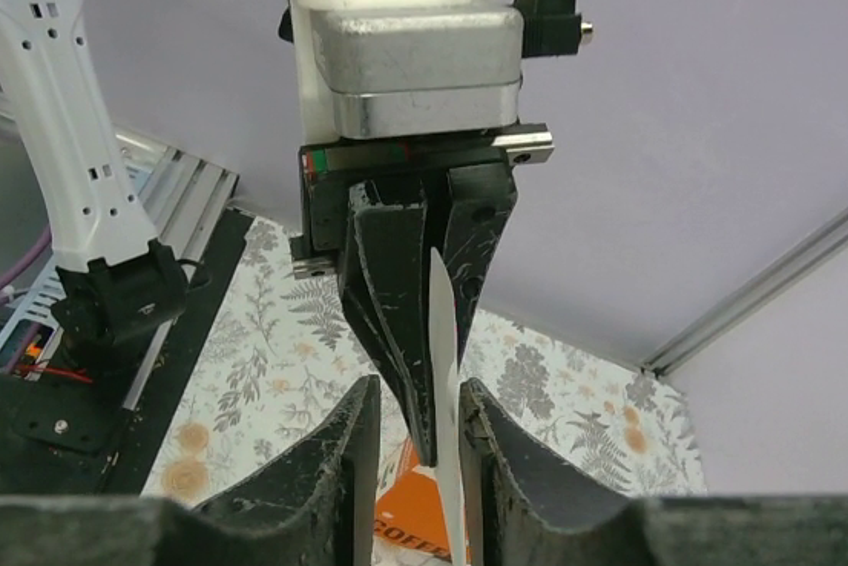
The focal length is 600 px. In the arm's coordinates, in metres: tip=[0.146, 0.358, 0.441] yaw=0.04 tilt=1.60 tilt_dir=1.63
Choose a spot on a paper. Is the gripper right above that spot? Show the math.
Paper: at (440, 289)
Spot straight below the gripper: below the image
Offset right in the image ≈ 0.016 m
Offset up in the image ≈ 0.054 m
Image right, in the arm's axes = (cos(yaw), sin(yaw)) = (cos(0.04), sin(0.04)) = (0.999, 0.040)
Image up, in the arm's axes = (-sin(yaw), cos(yaw)) = (-0.040, 0.999)
Move = offset right * image right + offset up * image up = 0.016 * (0.999, 0.040) + 0.054 * (-0.040, 0.999) = (0.014, 0.055) m
New position = tip + move = (0.146, 0.358) + (0.014, 0.055) = (0.160, 0.413) m
Length of the move = sqrt(0.014^2 + 0.055^2) = 0.057 m
Lined up (within 0.02 m)? 0.057 >= 0.02, so no
